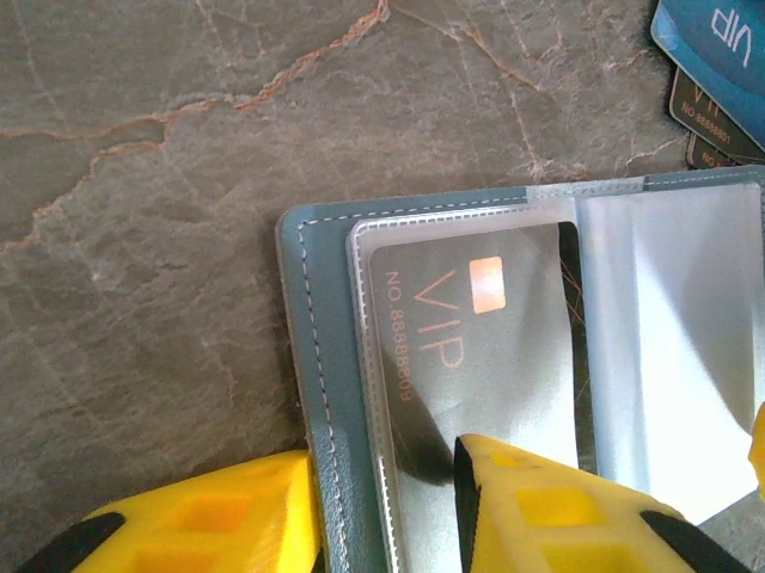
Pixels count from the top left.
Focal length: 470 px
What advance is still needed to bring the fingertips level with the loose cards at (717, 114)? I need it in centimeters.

8.5

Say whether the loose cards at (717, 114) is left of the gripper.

No.

